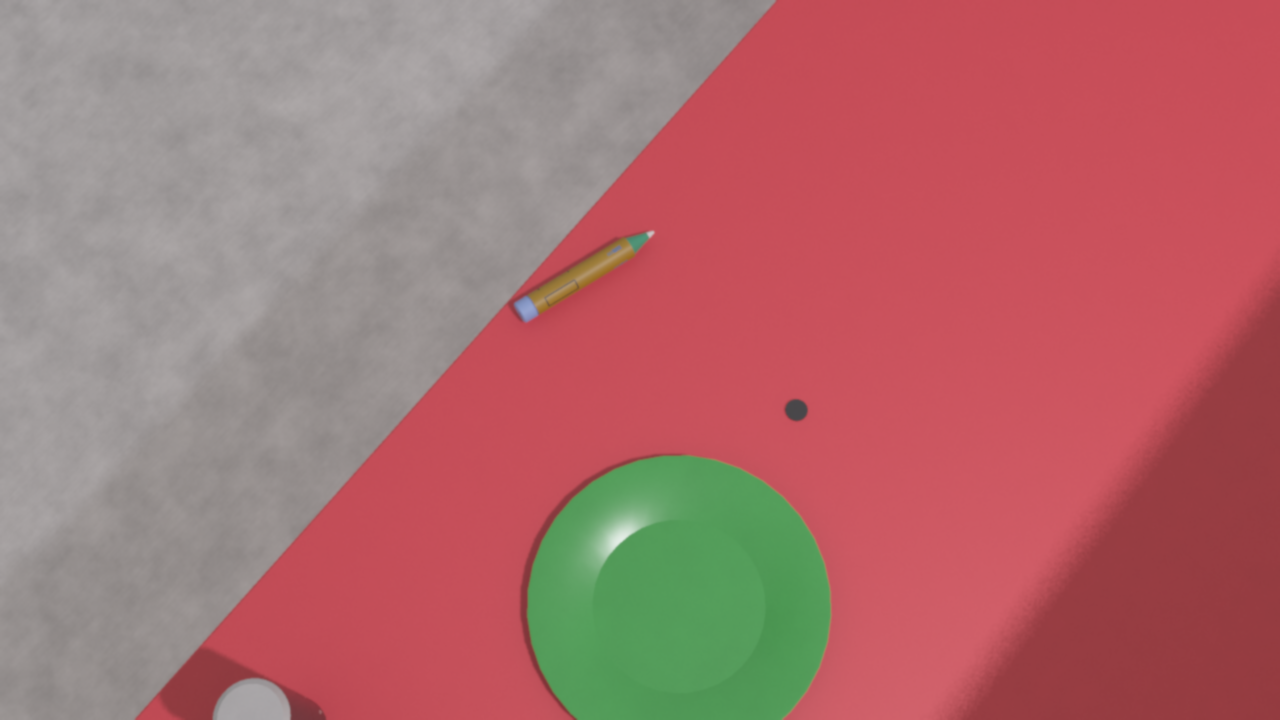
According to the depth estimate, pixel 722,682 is 1.18 m from the camera.
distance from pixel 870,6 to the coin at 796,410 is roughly 0.38 m
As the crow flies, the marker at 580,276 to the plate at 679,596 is 0.27 m.
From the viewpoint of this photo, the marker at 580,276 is 1.26 m away.
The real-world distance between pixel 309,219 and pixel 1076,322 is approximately 1.11 m.
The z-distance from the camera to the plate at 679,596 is 1.20 m.
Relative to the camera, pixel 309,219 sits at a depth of 2.03 m.
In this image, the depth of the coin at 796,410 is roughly 1.24 m.
